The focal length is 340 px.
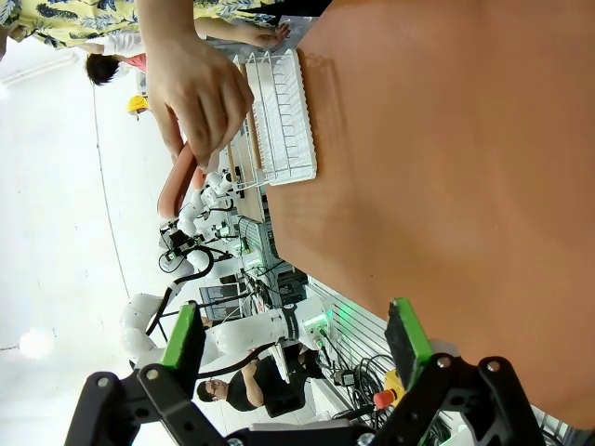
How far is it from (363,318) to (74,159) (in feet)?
16.658

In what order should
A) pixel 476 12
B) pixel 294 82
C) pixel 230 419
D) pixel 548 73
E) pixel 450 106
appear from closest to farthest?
1. pixel 548 73
2. pixel 476 12
3. pixel 450 106
4. pixel 294 82
5. pixel 230 419

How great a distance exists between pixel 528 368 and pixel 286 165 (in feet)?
2.496

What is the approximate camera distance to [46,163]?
4.069m

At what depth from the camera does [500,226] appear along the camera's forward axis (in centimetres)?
30.8

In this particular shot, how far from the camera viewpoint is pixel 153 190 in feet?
15.639

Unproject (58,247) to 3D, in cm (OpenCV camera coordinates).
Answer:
(-365.6, 28.1, 422.8)

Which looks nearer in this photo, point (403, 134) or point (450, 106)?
point (450, 106)

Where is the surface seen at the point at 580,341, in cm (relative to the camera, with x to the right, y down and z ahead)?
(26.1, 10.4, 21.9)

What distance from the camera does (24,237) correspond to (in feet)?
13.171

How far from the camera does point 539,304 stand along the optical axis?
26.8cm

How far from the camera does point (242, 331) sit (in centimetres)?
104.6

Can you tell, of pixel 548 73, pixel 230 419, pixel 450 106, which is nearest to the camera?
pixel 548 73

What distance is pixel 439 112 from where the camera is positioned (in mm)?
358

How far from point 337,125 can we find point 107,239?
16.102 ft

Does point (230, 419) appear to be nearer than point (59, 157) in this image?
Yes

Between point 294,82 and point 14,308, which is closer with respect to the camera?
point 294,82

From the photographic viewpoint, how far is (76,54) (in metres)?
3.970

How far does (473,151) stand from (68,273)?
5.481 m

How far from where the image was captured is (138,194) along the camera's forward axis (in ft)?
15.350

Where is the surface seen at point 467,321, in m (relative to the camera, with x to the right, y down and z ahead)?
(0.212, 0.117, 0.377)

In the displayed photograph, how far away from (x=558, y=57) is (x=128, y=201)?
522.5 cm

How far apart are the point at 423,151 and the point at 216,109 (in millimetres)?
259
